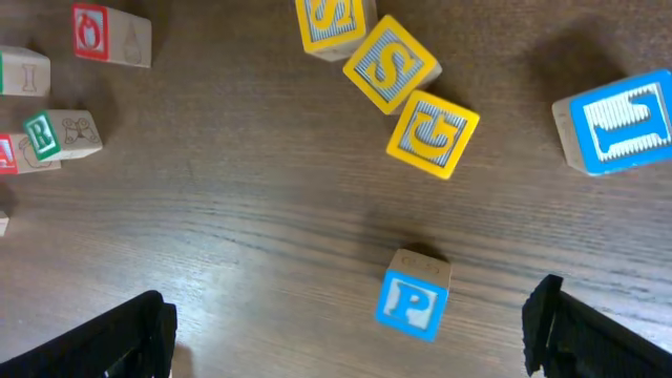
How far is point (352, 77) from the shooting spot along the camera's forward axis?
0.500ft

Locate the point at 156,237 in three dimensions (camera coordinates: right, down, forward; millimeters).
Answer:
(-136, 39, 262)

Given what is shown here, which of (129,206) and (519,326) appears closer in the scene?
(519,326)

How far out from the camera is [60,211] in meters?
0.300

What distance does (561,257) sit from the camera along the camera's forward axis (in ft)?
0.539

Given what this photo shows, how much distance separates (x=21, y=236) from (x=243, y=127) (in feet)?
0.942

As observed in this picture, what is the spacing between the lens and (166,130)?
0.236 meters

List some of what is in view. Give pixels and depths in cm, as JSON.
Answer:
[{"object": "blue cube", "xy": [620, 120], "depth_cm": 12.1}]

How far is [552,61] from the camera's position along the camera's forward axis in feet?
0.490

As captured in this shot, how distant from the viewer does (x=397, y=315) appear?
0.549 feet

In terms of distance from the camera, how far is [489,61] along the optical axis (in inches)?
6.23

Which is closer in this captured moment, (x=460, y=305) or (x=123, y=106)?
(x=460, y=305)

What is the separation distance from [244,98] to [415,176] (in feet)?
0.372

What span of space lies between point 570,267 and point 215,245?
0.214 metres

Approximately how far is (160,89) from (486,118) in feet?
0.676

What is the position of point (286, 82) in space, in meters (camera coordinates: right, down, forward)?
(-0.027, -0.061, 0.197)

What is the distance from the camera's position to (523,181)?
16.3 cm

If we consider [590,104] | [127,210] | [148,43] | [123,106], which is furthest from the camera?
[127,210]
